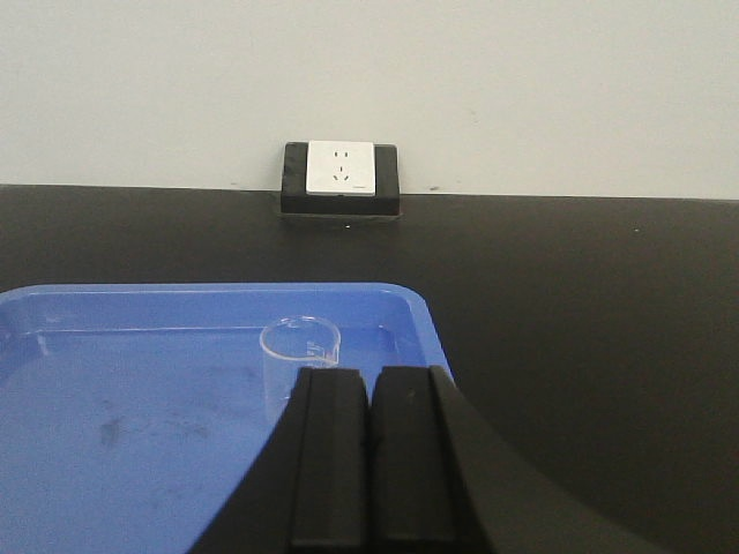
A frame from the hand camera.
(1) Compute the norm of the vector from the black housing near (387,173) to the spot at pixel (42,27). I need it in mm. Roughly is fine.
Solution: 444 mm
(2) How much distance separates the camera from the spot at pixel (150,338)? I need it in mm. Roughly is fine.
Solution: 439 mm
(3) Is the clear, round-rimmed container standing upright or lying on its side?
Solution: Standing upright
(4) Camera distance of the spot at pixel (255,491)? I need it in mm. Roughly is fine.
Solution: 77 mm
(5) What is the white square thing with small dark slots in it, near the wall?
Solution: A power outlet
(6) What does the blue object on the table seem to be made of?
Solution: It seems to be made of plastic.
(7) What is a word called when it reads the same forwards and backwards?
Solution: It is called a palindrome.
